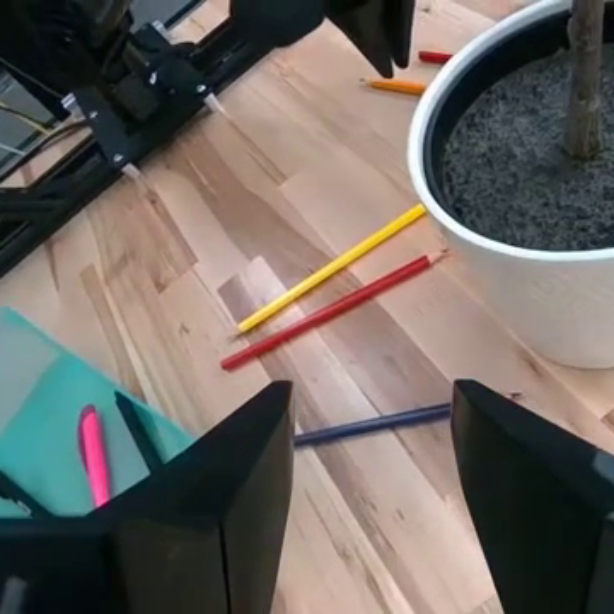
Seen from the camera, in which direction would pushing the pink pen at (91, 440) sideways first bring it nearer to the thin red pencil at (425, 261): left or right?
[A] left
[B] right
[B]
To tow the pink pen at (91, 440) toward the nearer side edge of the picture, do you pull it right?
[A] no
[B] yes
[A]
If the photo were rotated 180 degrees, which side of the orange pencil at (398, 86) would the yellow pencil at (304, 283) be on, right or left?
[A] right
[B] left
[A]
Which side edge of the image does the orange pencil at (398, 86) fail to be nearer to than the yellow pencil at (304, 283), left or right?
[A] right
[B] left
[B]
For a grab at the centre of this view, which way would the grab be too far relative to the thin red pencil at (425, 261), left or right?
[A] right
[B] left
[B]
